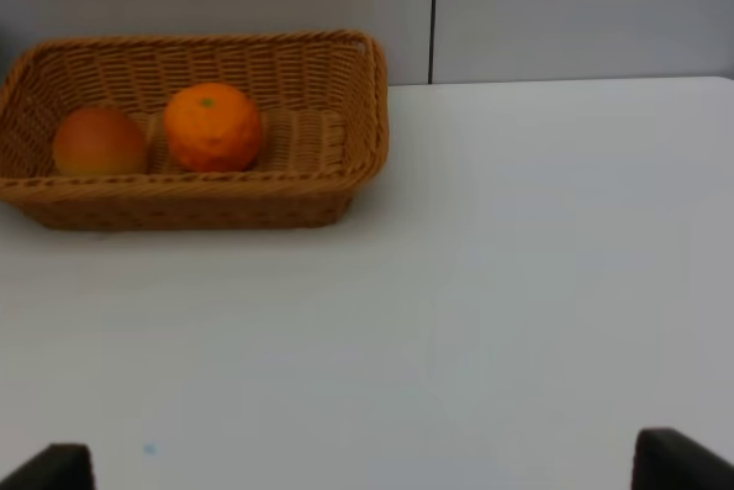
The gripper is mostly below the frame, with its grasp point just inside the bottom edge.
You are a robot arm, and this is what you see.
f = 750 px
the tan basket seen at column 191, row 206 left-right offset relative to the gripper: Left: 9.6 centimetres.
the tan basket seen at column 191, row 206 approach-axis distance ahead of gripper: 41.4 centimetres.
